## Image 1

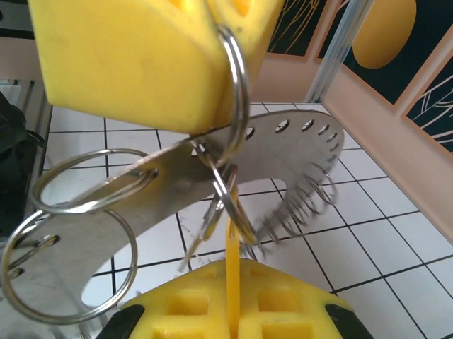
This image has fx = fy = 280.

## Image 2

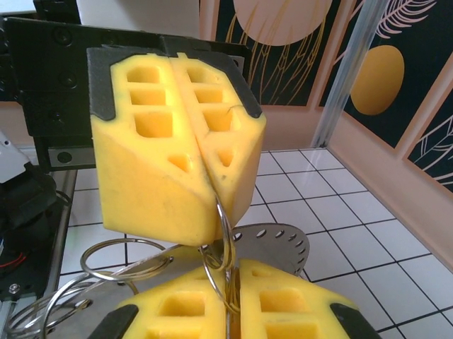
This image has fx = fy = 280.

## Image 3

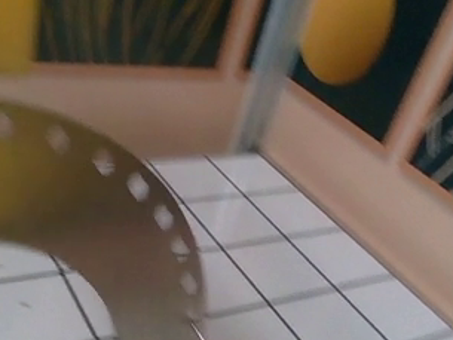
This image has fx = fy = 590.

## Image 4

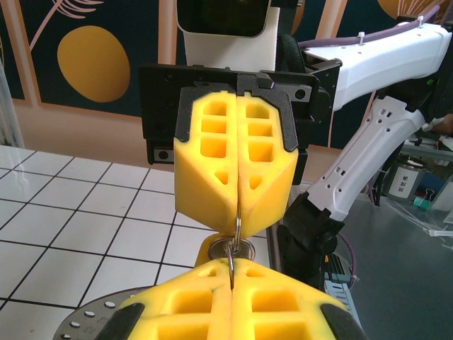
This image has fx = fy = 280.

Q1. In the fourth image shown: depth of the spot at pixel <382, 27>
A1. I'd say 60.3 cm.

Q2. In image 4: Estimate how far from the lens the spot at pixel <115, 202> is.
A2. The spot at pixel <115, 202> sits about 61.0 cm away.

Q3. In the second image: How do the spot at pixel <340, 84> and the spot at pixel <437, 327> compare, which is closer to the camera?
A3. That's the spot at pixel <437, 327>.

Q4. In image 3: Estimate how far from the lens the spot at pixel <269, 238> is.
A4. Depth: 74.9 cm.

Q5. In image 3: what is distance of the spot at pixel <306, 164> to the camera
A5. It's 93.4 cm away.

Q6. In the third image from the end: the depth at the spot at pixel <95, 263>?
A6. Looks like 45.4 cm.

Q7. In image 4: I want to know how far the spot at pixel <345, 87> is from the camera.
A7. Approximately 28.4 cm.

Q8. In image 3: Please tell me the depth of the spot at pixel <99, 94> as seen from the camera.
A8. About 82.8 cm from the camera.

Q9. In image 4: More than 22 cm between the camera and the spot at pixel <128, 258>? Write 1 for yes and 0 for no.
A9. 1

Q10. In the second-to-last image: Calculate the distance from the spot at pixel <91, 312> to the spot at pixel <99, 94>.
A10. They're about 37.5 cm apart.

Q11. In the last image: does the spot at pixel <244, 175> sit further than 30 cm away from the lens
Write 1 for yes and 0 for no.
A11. 0

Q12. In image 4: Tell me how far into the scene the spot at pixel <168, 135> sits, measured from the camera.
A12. It's roughly 16.6 cm from the lens.

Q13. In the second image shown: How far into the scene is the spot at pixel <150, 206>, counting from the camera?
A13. Depth: 6.9 cm.

